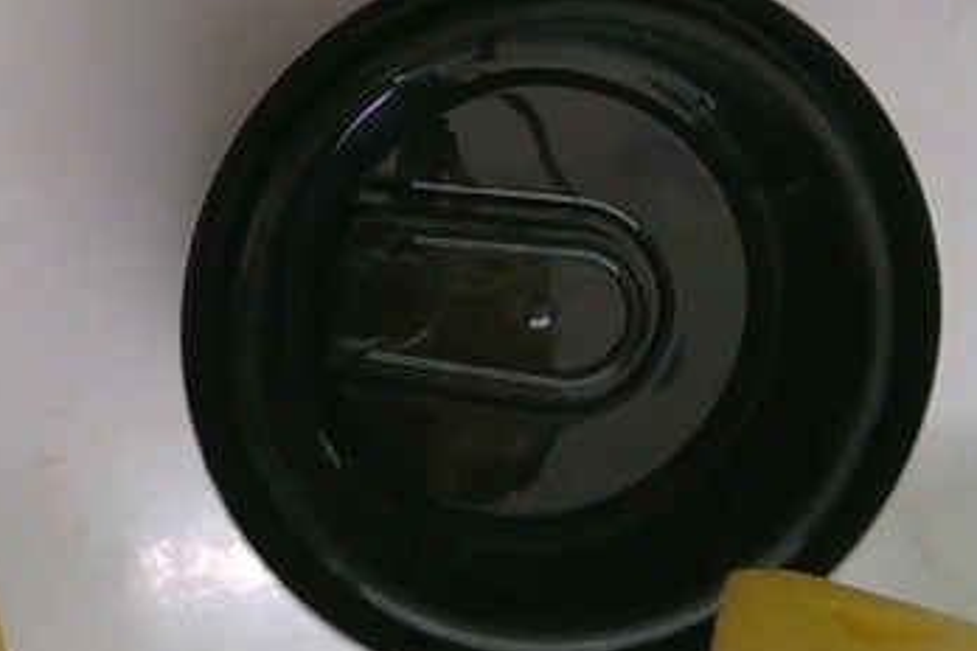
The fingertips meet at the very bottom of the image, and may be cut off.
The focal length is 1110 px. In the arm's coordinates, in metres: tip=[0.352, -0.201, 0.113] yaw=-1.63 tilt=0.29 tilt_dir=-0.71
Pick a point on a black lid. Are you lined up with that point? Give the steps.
Black lid: at (557, 321)
Where the gripper would land: (299, 450)
Error right in the image ≈ 0.037 m
Error up in the image ≈ 0.009 m
Image right, in the arm's axes = (cos(yaw), sin(yaw)) = (cos(-1.63), sin(-1.63)) = (-0.059, -0.998)
Image up, in the arm's axes = (-sin(yaw), cos(yaw)) = (0.998, -0.059)
Move = error right × image right + error up × image up = 0.037 × (-0.059, -0.998) + 0.009 × (0.998, -0.059) = (0.007, -0.037) m
Goal = tip + move = (0.352, -0.201) + (0.007, -0.037) = (0.359, -0.238) m
Length of the move = √(0.007² + (-0.037)²) = 0.038 m
Lined up (within 0.02 m)? 0.038 ≥ 0.02, so no
